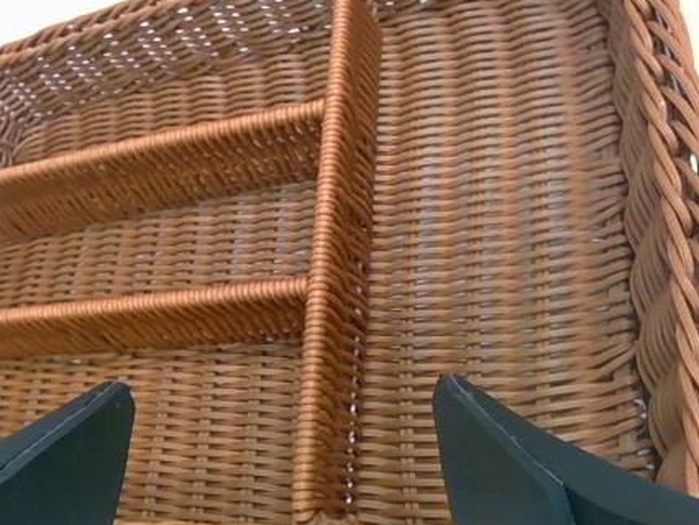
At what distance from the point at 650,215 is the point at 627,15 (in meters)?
0.074

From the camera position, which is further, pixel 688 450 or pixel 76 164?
pixel 76 164

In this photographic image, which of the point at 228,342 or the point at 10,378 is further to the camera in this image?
the point at 10,378

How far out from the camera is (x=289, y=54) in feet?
1.220

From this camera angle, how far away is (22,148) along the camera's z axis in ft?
1.382

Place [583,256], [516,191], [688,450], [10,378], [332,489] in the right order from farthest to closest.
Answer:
[10,378], [516,191], [583,256], [332,489], [688,450]

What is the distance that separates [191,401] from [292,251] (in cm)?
8.6

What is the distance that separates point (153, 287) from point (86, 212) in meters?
0.068

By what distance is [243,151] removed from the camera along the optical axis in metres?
0.308

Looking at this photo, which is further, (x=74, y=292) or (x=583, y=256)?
(x=74, y=292)

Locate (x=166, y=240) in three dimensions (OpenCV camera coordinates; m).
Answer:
(-0.100, -0.012, 0.347)

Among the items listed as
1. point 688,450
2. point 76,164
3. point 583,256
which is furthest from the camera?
point 76,164

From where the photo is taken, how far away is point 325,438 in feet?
0.724

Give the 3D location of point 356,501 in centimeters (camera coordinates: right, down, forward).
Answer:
(0.3, 9.3, 24.6)

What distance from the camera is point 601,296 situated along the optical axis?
9.94 inches

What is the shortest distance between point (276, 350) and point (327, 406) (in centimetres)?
7.4

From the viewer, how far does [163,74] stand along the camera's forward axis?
0.396 metres

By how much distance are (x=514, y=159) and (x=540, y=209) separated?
0.028m

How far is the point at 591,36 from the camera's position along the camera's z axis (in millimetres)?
302

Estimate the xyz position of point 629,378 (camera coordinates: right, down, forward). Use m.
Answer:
(0.099, 0.041, 0.234)

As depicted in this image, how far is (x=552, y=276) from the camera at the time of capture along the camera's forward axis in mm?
263

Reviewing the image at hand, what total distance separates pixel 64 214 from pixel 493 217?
23.9 cm

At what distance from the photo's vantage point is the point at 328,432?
0.226 metres
